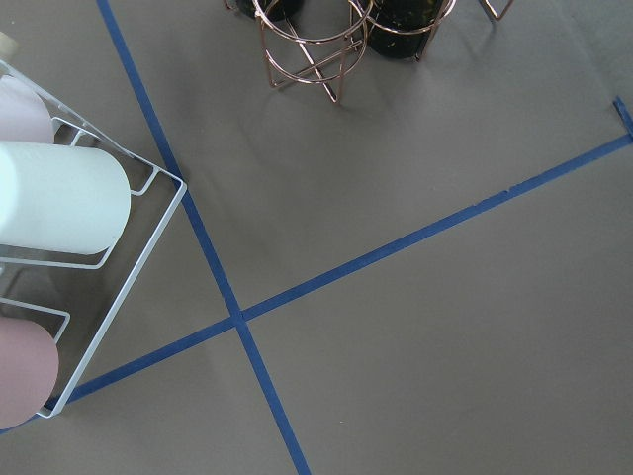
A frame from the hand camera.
How far away from the viewer does the point at <103, 98> sit? Tell me briefly. Close to 432mm.
For this image, determine the depth of the point at <390, 102>. Answer in a sentence. I'd say 432mm.
what is distance between the point at <437, 19> and the point at <390, 102>
Tell me briefly. approx 79mm
How much distance lies between the point at <491, 29> and the point at <273, 84>, point to point? Answer in a sentence. My estimate is 216mm.
What's the camera depth reading for the point at <441, 376>? Tell me briefly. 402mm from the camera.
Compute the depth of the point at <470, 366> in camera coordinates. Answer in a sentence. It's roughly 403mm from the lens.
Estimate the distance from the camera to the point at <437, 19>. Tell me briefly. Somewhere near 390mm.
